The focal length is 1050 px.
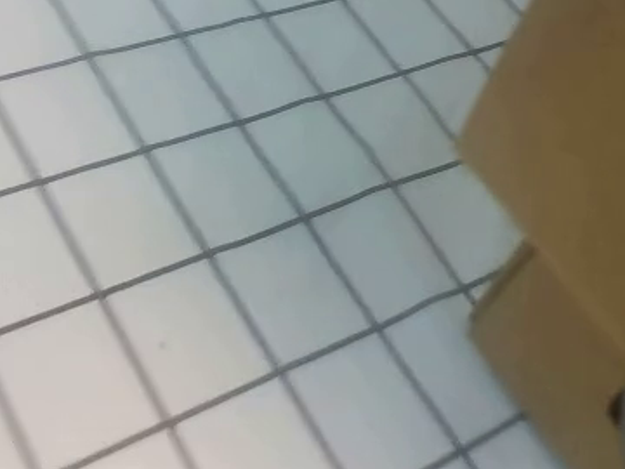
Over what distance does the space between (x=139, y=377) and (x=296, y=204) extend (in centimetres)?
9.3

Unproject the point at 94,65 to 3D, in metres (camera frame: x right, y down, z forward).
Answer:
(-0.083, -0.065, 0.397)

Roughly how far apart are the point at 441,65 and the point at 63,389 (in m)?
0.221

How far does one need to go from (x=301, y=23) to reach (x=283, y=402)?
181 millimetres

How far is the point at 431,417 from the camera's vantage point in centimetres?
34.1

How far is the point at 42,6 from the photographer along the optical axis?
1.342 ft

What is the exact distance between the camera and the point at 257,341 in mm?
342

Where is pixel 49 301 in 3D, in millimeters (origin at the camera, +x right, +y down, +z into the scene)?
(-82, 21, 331)

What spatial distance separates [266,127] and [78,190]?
0.079 metres

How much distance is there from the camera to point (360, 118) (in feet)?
1.368

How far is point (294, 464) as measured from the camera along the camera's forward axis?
1.045 feet

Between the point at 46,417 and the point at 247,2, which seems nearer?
the point at 46,417

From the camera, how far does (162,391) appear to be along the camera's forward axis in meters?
0.322

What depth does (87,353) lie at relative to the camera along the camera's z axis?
324 mm

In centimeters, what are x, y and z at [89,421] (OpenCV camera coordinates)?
(-6.5, 5.4, 31.0)

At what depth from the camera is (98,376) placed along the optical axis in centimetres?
32.0

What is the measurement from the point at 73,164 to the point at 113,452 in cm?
10.9

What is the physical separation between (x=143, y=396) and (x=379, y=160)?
0.139 m

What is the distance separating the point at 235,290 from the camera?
35.1 centimetres
